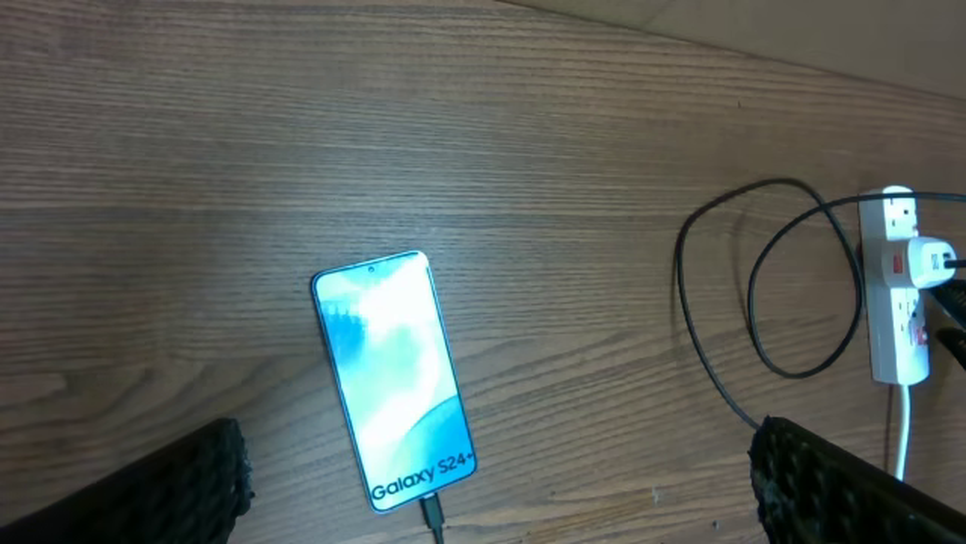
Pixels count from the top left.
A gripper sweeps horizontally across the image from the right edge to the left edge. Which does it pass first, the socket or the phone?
the socket
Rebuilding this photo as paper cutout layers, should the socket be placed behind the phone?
yes
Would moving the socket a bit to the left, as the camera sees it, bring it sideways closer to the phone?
yes
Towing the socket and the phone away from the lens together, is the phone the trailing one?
yes
